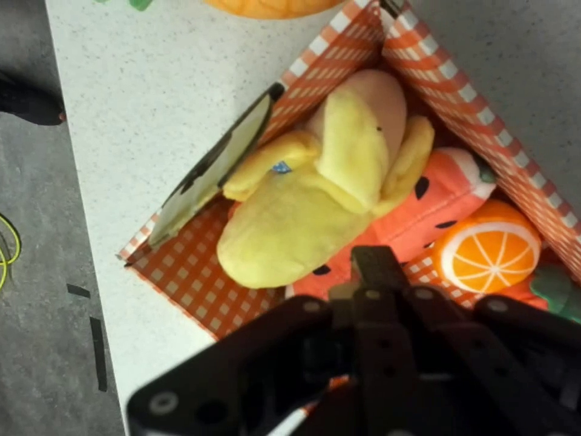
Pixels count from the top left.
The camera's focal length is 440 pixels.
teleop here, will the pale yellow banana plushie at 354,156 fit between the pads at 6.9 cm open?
Yes

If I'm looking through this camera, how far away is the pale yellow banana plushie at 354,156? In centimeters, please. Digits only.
17.0

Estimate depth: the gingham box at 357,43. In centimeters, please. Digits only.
16.3

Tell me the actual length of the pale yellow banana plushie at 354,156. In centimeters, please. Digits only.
10.9

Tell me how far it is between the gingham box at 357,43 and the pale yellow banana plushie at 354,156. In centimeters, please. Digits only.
4.1

